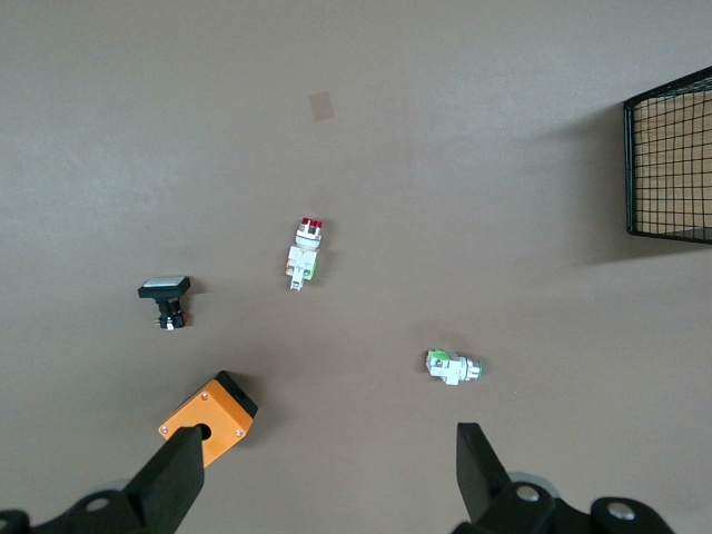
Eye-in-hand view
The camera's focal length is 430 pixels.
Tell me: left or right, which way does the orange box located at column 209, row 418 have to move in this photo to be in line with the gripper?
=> right
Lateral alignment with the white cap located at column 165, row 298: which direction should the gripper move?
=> left
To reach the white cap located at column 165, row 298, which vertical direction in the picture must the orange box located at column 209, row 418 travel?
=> up
